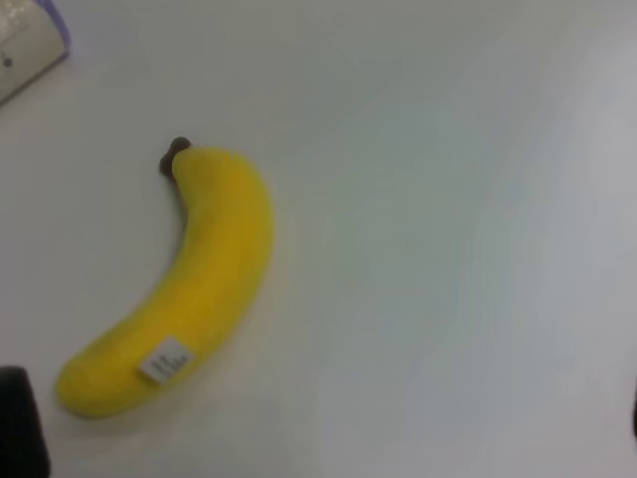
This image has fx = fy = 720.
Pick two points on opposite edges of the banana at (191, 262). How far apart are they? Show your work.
Physical size ≈ 16.0 cm
Edges: (121, 411), (241, 157)
Apparent size = √((241 - 121)² + (411 - 157)²) = 281 px
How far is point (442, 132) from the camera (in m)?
0.490
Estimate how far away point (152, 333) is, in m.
0.349
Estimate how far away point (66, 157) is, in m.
0.471
